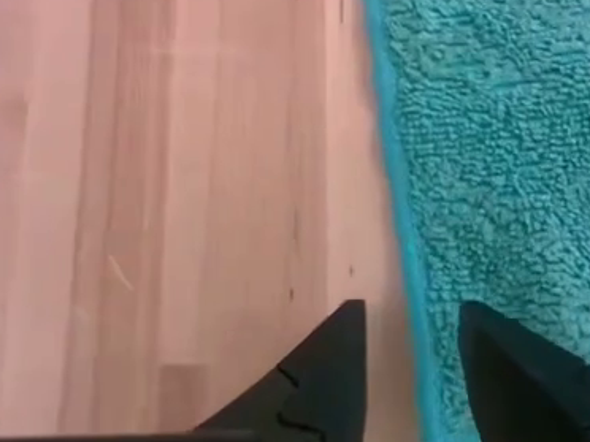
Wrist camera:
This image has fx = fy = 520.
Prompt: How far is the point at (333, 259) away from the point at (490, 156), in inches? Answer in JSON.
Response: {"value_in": 1.8}

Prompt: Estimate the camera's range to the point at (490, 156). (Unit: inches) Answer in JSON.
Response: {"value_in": 4.8}

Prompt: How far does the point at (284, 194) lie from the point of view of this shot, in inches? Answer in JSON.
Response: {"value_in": 5.4}

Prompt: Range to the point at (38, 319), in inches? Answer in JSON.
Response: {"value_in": 5.8}

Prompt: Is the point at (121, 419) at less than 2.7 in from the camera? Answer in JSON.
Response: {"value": false}

